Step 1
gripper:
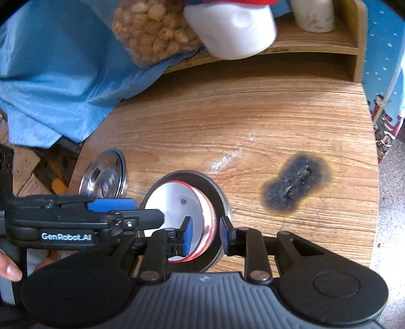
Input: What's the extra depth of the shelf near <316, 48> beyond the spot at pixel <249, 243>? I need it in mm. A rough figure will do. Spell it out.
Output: Ninety-eight millimetres
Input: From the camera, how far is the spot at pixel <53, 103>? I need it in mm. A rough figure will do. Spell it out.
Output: Three hundred eighty-eight millimetres
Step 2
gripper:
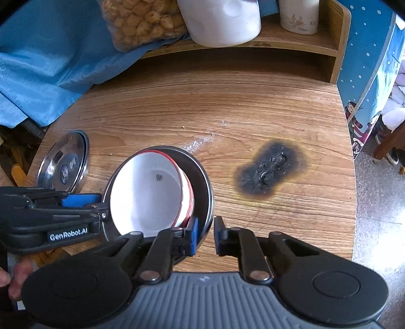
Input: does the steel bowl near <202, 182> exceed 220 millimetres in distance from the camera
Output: No
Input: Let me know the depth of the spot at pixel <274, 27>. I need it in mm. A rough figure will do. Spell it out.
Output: Two hundred twenty-four millimetres
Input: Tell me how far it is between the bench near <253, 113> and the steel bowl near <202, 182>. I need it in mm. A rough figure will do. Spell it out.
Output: One hundred forty-six millimetres
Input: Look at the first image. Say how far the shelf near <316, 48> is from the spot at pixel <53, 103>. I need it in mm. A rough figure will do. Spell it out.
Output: Six hundred thirty-seven millimetres
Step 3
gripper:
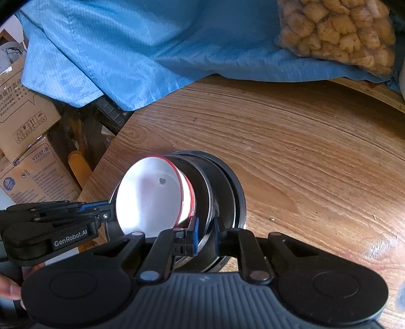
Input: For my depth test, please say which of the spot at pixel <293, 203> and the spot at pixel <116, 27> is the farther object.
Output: The spot at pixel <116, 27>
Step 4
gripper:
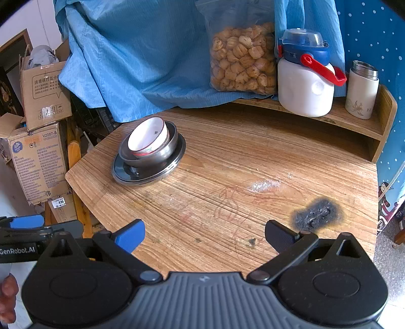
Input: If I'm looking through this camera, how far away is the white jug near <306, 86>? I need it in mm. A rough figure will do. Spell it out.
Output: Two hundred fifty-two millimetres
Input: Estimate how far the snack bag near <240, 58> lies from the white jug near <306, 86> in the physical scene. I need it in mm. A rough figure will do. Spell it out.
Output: One hundred fifty millimetres
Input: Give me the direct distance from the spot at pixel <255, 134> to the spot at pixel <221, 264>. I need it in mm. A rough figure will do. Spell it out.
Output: Two hundred eighty-five millimetres
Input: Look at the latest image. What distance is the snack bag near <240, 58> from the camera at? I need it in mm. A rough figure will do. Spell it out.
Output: Three hundred twenty-six millimetres
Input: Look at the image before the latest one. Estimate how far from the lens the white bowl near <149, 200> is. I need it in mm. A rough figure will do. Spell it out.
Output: One hundred seventy-five millimetres
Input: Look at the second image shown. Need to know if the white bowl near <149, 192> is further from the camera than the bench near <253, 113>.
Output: No
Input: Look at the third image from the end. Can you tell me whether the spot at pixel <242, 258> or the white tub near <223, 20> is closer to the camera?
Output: The spot at pixel <242, 258>
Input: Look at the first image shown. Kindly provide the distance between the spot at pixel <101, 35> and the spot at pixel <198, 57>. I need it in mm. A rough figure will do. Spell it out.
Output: Two hundred seventy-eight millimetres
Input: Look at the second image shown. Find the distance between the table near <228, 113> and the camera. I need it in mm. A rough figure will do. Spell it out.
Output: Two hundred fifty-five millimetres
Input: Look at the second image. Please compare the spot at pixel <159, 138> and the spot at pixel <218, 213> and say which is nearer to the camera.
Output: The spot at pixel <218, 213>
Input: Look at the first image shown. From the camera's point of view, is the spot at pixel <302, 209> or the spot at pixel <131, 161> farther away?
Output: The spot at pixel <131, 161>
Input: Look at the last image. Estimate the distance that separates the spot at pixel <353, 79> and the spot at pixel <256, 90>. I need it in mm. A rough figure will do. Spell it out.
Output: Two hundred thirteen millimetres
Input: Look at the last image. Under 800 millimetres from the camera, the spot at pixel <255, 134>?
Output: Yes
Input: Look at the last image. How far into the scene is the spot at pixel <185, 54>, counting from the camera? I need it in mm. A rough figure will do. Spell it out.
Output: Four hundred sixty-one millimetres
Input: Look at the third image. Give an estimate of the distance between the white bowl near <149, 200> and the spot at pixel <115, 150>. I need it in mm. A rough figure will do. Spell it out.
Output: Two hundred thirty-five millimetres
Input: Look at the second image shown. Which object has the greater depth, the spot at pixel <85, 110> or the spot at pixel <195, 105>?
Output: The spot at pixel <85, 110>
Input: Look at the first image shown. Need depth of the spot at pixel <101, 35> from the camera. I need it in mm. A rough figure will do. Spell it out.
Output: Three hundred eight millimetres
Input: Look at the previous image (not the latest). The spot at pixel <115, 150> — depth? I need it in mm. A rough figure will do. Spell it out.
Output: Three hundred fifty-five millimetres
